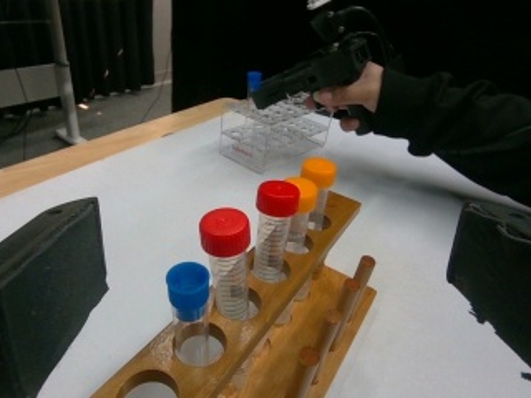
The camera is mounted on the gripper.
Input: how far away is the blue cap at (186, 276) from the orange-capped tube at (319, 169)
[cm]
Output: 11.3
Input: How long is it, the blue cap at (186, 276) (cm)?
Output: 2.2
Input: how wide would u say the blue cap at (186, 276) is
[cm]
Output: 1.4
Input: From this vantage point, how far off is the blue cap at (186, 276) (cm)?
Output: 13.7
